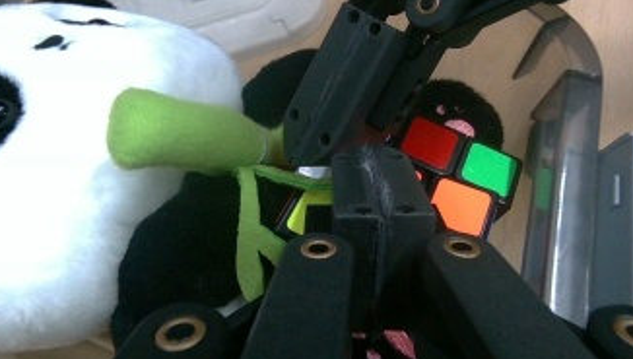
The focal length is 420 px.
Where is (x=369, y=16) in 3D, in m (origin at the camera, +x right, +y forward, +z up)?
(0.012, 0.092, 0.036)

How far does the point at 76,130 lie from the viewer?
0.117m

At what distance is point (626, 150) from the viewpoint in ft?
0.454

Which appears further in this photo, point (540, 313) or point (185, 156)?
point (185, 156)

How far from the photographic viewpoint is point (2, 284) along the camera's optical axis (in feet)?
0.372

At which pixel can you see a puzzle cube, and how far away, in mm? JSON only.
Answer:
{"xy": [459, 173], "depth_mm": 104}

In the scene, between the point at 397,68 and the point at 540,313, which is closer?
the point at 540,313

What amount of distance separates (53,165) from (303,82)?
0.233 feet

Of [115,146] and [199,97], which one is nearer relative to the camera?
[115,146]

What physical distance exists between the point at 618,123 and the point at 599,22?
0.297 ft

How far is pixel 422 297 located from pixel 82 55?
12.0 centimetres

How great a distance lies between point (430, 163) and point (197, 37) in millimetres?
103

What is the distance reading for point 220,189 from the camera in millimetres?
127

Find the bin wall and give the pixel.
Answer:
(562, 198)

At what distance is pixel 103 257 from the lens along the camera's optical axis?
0.121 metres

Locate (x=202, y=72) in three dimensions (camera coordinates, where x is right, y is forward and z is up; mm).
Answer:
(-40, 149, 38)

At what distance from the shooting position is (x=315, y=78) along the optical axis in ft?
0.332

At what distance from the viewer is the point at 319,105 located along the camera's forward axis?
10.1 centimetres

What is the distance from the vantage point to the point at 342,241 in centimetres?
6.8
